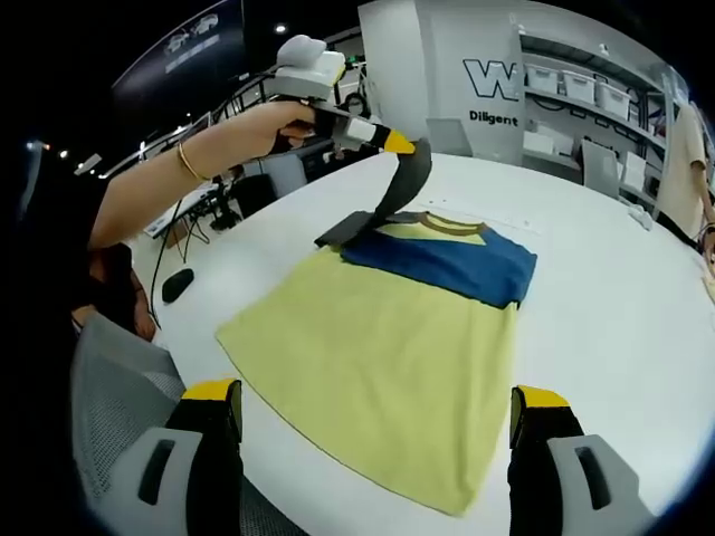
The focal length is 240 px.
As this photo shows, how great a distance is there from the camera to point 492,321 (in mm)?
253

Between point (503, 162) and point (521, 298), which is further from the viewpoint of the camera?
point (503, 162)

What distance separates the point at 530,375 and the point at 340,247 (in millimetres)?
350

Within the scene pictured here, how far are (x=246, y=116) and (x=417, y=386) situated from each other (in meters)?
0.317

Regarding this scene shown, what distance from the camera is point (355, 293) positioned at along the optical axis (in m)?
0.323

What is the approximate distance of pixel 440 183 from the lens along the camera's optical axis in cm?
62.9

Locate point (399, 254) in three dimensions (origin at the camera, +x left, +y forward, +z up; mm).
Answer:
(-47, 371, 41)

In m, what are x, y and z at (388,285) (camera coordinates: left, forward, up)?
(-0.025, 0.326, -0.008)

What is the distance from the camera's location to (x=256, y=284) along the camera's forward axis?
1.222 ft

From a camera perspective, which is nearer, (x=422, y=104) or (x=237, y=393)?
(x=237, y=393)

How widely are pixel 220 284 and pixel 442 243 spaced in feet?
1.367

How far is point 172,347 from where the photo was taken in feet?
0.908

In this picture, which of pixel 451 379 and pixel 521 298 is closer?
pixel 451 379

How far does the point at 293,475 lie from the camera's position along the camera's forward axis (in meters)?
0.151

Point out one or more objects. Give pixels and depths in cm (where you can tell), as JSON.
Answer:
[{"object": "white table", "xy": [626, 324]}, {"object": "T-shirt", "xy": [380, 335], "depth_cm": 26.5}, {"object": "grey mesh chair", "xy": [117, 391]}]

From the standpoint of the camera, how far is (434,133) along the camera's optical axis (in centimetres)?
164.6

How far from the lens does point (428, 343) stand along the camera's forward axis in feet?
0.810

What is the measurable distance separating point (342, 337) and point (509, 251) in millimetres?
298
